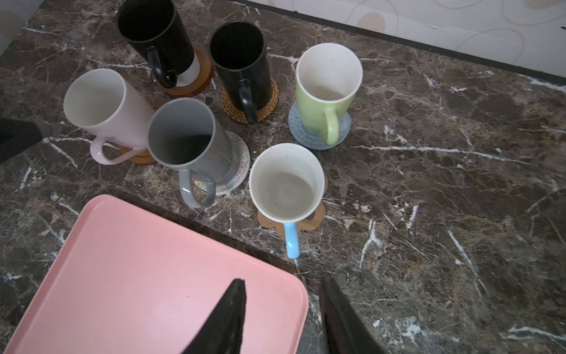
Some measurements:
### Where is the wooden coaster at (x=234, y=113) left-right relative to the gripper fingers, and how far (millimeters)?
About 82mm to the left, I think.

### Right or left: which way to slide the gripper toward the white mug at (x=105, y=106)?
I'd say left.

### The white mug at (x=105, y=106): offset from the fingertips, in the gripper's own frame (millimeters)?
Go 261mm to the left, 41mm up and 247mm forward.

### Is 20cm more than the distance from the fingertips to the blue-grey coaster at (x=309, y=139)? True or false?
False

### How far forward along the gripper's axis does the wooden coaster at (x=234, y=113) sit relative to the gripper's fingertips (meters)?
Approx. 0.306m.

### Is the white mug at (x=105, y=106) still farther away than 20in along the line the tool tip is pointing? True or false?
False

